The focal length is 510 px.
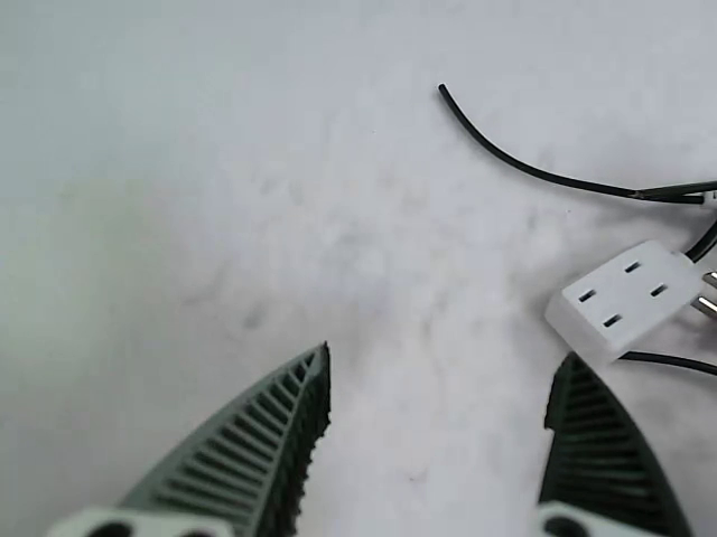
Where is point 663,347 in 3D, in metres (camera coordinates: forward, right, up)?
(0.175, 0.108, -0.029)

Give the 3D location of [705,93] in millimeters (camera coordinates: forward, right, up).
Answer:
(199, 140, 66)

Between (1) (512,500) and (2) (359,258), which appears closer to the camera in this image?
(1) (512,500)

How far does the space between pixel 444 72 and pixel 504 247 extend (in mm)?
78

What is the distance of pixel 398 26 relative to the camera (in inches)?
8.52

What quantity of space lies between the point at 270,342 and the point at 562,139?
5.34 inches

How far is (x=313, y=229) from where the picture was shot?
193 mm

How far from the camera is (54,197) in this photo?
7.94 inches

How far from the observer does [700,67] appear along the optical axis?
202mm

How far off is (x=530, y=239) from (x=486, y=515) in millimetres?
95

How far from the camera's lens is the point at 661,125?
0.647ft

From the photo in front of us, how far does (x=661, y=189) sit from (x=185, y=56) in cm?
19.5

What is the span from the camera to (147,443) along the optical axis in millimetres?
172

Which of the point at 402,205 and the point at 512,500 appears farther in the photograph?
the point at 402,205

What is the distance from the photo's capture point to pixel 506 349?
0.176m

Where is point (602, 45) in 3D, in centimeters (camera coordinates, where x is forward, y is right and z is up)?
(20.8, 10.4, 8.8)

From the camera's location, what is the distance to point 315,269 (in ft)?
0.616

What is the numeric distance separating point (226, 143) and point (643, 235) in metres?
0.162

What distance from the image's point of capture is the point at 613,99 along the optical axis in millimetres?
201

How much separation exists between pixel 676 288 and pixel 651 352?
26mm

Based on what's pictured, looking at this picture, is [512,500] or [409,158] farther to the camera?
[409,158]
